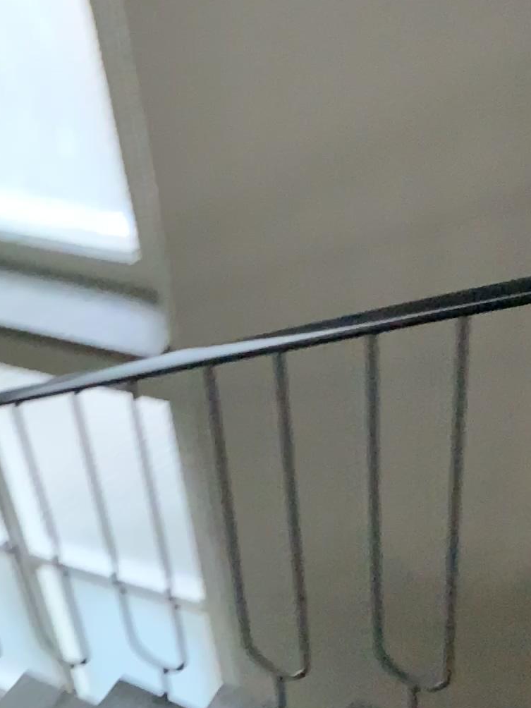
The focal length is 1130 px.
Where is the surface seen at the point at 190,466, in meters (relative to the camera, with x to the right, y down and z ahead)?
(-0.17, 0.25, 2.58)

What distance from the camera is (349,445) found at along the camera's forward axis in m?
2.28

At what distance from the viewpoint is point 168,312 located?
7.43 ft

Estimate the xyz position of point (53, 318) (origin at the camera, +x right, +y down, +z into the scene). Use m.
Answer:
(-0.48, -0.08, 2.57)

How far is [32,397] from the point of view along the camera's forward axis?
7.67 ft

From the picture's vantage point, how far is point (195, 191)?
201 cm

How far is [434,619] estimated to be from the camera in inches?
98.3

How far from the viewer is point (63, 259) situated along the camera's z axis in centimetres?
260

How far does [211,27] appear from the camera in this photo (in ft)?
5.86

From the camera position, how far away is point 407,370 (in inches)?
82.3

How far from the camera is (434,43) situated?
5.39 ft

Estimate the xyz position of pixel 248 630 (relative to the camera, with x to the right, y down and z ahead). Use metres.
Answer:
(-0.04, 0.66, 2.72)

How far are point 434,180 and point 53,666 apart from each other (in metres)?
1.81
